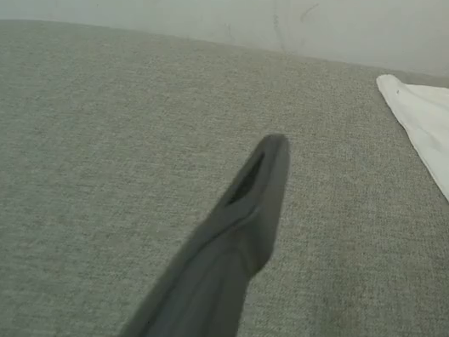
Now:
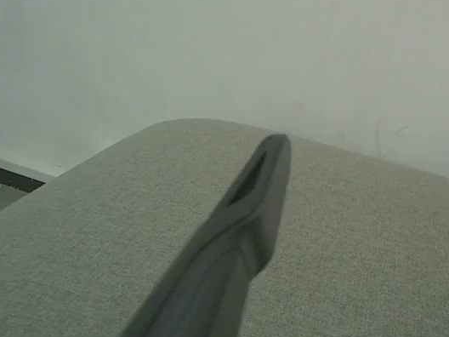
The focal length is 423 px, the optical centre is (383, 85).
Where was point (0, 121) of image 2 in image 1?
out of view
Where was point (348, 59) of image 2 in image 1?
out of view
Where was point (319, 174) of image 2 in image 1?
[154, 80]
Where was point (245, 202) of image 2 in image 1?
on the gripper
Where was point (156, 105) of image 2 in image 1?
out of view
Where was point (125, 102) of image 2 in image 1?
out of view
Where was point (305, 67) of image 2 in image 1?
out of view
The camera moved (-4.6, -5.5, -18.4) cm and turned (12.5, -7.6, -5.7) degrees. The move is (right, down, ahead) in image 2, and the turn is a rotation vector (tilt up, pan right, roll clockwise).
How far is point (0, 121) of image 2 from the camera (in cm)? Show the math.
Match in image 1: out of view, so can't triangulate
Estimated depth ~ 84.9 cm
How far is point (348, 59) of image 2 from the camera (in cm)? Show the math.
Match in image 1: out of view, so can't triangulate
Estimated depth ~ 67.9 cm
